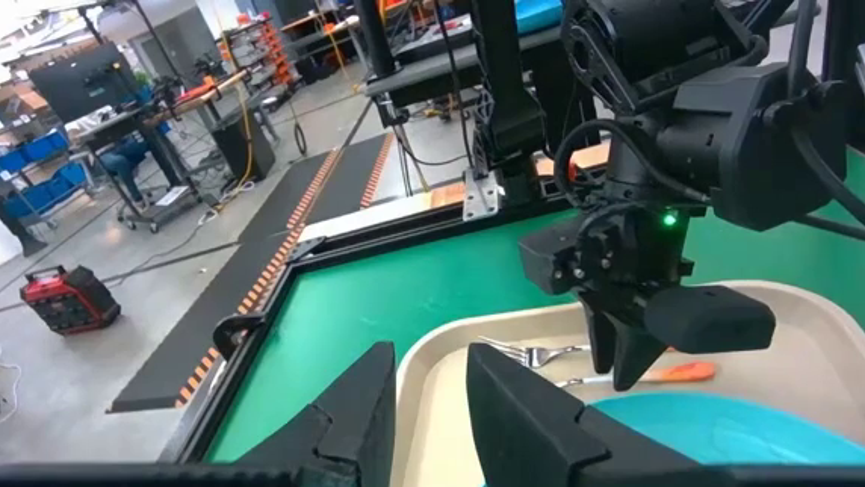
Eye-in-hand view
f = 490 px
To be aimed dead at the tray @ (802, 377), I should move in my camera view down.
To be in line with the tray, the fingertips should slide 32 cm to the right.
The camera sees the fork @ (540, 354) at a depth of 50 cm.
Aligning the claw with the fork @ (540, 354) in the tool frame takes 14 cm to the right and 19 cm down.
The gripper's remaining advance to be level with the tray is 24 cm.
